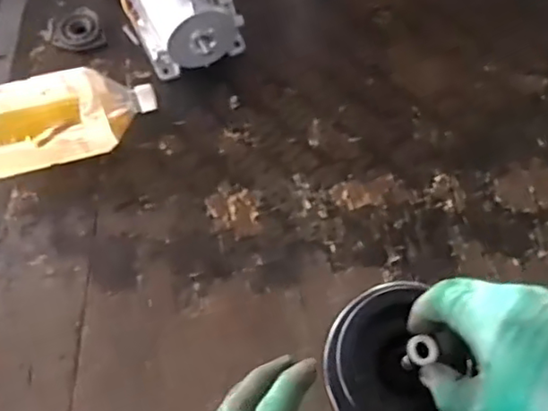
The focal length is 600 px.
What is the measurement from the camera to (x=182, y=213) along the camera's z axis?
2.360 ft

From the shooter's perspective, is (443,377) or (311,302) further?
(311,302)

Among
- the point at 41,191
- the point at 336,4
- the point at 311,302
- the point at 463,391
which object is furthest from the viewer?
the point at 336,4

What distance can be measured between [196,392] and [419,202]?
0.33m

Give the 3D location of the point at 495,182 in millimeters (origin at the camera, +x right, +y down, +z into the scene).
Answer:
(272, -28, 706)

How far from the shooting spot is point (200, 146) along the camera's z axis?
2.441 ft

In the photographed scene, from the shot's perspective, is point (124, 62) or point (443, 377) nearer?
point (443, 377)

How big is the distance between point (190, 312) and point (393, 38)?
1.516ft

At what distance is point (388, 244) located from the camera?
2.218 feet

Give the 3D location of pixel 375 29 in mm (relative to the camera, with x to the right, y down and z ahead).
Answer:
(142, -243, 808)

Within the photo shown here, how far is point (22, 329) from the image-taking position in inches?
26.07

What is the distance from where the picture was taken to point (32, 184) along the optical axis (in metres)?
0.73

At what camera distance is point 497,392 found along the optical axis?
0.36m

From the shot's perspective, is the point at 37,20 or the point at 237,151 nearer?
the point at 237,151

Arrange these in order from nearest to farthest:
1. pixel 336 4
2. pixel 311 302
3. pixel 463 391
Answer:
pixel 463 391 → pixel 311 302 → pixel 336 4

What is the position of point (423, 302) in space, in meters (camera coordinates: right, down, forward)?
(0.104, 0.067, 0.404)

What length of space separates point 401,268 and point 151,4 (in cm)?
43.0

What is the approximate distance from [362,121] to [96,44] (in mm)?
364

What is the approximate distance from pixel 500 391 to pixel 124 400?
15.88 inches

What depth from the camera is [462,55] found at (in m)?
0.80

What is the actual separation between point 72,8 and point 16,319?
0.42 meters

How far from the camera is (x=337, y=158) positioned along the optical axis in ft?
2.40

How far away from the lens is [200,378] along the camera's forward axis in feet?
2.09
